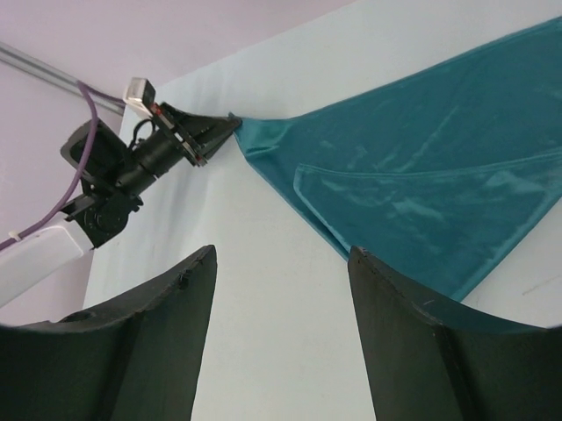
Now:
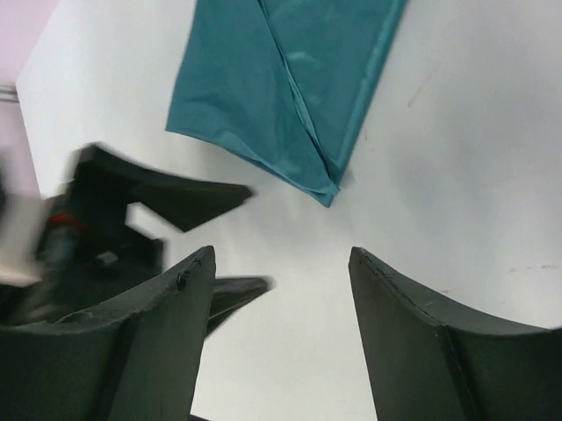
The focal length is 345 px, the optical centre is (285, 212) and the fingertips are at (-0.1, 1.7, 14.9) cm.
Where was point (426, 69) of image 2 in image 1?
[545, 275]
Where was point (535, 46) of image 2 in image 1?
out of view
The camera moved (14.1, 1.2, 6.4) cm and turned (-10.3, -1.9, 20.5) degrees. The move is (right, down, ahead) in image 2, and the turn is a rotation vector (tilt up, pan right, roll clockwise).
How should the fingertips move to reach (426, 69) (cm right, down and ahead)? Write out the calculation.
Match in image 1: (545, 275)
Lens distortion: small
With the camera's turn undone = (545, 275) rotated by (10.3, 1.9, -20.5) degrees = (560, 115)
Shift in x = 560 - 426 = 134 px
Pixels from centre = 560 - 285 = 275 px
Depth = (focal length * move right - pixels from centre * move ahead) / shift = (345 * 14.1 - 275 * 6.4) / 134 = (4864.5 - 1760) / 134 = 3104.5 / 134 = 23.2 cm
Right of the camera: about 9.6 cm
Down from the camera: about -9.7 cm
From the fingertips = (right, down, depth) - fingertips = (9.6, -9.7, 23.2) - (-0.1, 1.7, 14.9) = (9.7, -11.4, 8.3) cm
Would closing now pinch that exact spot? no
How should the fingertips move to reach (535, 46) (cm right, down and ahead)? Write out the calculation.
Match in image 1: out of view, so can't triangulate
Depth: about 19.0 cm
Right of the camera: about 14.0 cm
Down from the camera: about -9.3 cm
From the fingertips = (right, down, depth) - fingertips = (14.0, -9.3, 19.0) - (-0.1, 1.7, 14.9) = (14.1, -11.0, 4.1) cm
Would closing now pinch that exact spot? no
